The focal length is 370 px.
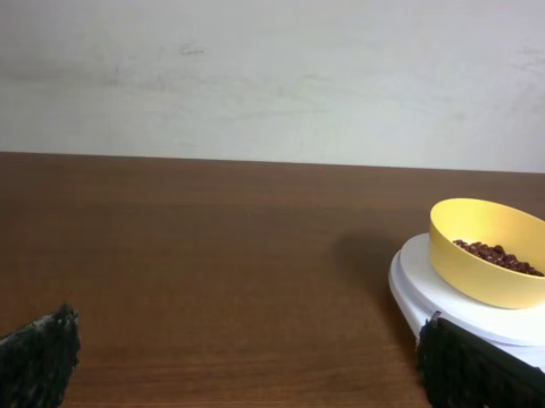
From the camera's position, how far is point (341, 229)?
0.469 metres

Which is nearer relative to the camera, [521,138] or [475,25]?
[475,25]

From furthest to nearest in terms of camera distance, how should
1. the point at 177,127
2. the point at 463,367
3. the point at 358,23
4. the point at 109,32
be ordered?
the point at 177,127 > the point at 358,23 > the point at 109,32 > the point at 463,367

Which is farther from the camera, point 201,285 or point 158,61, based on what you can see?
point 158,61

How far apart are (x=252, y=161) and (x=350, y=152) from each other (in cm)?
16.9

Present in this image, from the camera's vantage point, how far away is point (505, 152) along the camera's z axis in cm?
67.4

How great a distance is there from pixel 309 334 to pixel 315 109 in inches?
15.29

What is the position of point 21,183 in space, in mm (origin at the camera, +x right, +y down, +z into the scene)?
(-347, -29, 489)

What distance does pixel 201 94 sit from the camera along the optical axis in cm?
56.6

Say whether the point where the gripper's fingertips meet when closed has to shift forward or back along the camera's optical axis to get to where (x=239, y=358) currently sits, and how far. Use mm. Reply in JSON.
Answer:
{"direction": "forward", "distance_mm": 192}

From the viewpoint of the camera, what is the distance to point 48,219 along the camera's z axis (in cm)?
42.1

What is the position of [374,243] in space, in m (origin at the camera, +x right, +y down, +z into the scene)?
(0.121, 0.047, 0.447)

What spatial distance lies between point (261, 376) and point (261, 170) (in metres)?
0.370

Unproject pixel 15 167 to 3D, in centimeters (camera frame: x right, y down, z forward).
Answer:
(-38.2, -5.5, 52.6)

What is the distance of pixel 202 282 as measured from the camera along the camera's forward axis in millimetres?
357

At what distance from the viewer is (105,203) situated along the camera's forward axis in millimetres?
467

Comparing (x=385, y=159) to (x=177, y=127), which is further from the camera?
(x=385, y=159)

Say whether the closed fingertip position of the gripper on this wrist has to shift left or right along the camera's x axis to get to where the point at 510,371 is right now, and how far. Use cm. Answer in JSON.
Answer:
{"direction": "right", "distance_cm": 4.9}

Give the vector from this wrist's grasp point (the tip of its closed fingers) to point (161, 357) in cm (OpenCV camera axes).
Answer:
(-8.0, 8.5, 18.5)

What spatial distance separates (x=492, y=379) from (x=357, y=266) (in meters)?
0.336

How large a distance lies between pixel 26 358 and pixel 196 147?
55.4cm

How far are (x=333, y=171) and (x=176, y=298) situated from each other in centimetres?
37.3

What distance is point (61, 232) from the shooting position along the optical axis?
402 millimetres

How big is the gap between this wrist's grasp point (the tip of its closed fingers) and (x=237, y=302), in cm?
25.4

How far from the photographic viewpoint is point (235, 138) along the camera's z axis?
1.989ft

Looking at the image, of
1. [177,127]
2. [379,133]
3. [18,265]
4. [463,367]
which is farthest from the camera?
[379,133]

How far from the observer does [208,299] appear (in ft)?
1.109
